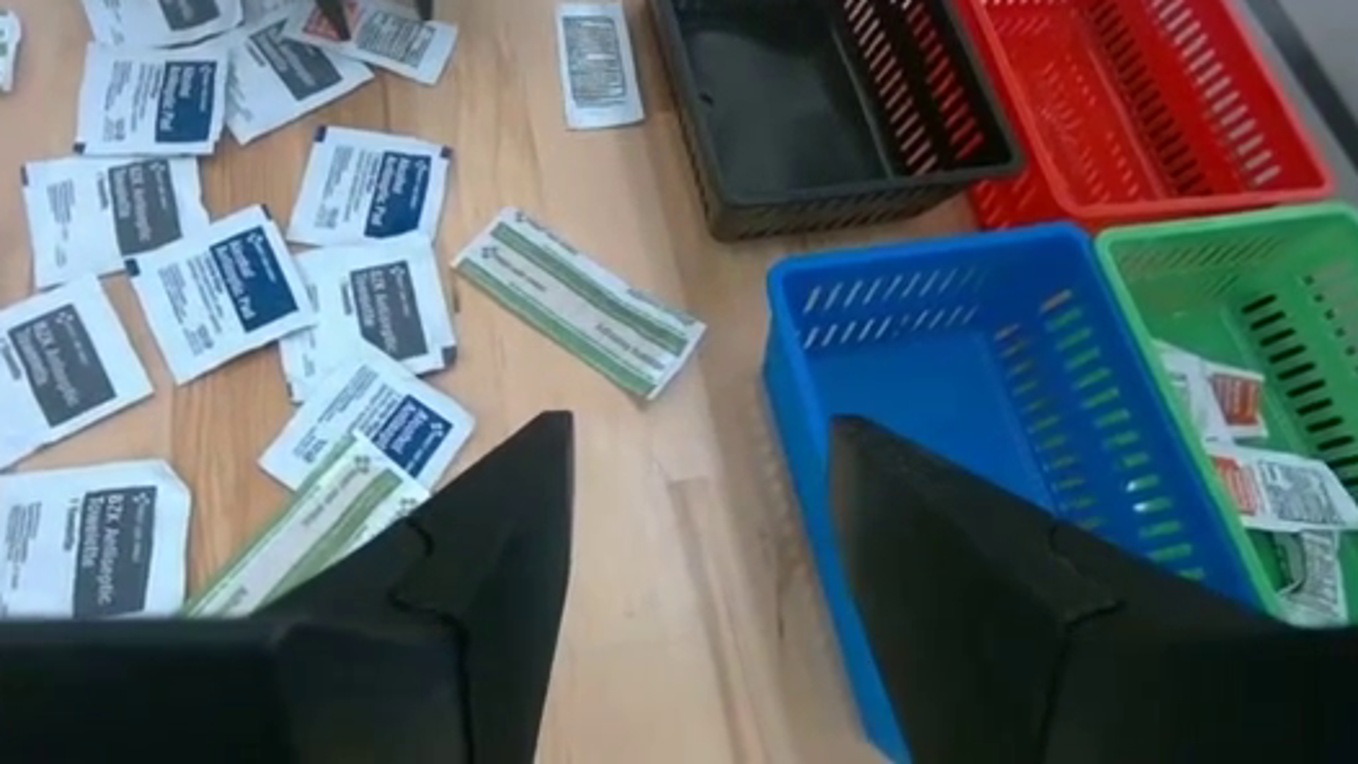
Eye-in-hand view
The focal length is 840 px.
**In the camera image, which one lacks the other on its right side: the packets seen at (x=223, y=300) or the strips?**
the strips

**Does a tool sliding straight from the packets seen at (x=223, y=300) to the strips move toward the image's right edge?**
yes

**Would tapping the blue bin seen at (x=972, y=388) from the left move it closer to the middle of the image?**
no

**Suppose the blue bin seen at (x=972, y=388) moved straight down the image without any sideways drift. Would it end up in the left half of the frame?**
no

